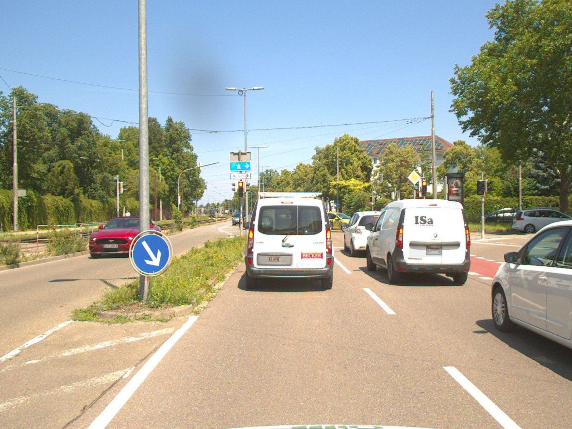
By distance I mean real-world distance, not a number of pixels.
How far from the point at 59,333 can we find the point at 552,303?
5.94m

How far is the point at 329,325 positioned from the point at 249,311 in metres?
1.61

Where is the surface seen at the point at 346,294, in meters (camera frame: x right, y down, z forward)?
(1.13, 1.42, 10.71)

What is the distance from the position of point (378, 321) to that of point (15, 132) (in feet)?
155

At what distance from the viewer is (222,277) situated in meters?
12.7

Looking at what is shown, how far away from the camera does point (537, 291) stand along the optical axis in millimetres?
6429

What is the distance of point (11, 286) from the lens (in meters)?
13.0

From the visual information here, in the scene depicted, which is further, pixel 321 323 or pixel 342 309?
pixel 342 309

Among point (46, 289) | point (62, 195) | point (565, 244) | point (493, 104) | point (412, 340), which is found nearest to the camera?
point (565, 244)

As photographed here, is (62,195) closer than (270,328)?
No

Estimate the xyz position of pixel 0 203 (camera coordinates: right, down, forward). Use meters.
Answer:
(-22.09, -0.84, 45.45)

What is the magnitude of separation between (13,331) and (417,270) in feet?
25.0

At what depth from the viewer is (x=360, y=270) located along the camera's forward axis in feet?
50.0

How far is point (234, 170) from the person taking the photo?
3297cm

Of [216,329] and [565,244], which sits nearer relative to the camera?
[565,244]

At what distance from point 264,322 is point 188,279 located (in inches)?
135

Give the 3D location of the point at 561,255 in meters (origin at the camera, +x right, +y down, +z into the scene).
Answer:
(2.97, 0.42, 6.11)

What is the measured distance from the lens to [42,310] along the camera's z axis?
941 centimetres

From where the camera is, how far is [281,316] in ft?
28.2

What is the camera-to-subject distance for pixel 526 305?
6820 mm

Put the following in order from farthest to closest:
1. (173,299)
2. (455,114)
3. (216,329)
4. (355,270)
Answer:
1. (455,114)
2. (355,270)
3. (173,299)
4. (216,329)

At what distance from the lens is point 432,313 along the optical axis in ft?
28.6

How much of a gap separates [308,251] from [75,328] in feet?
15.4
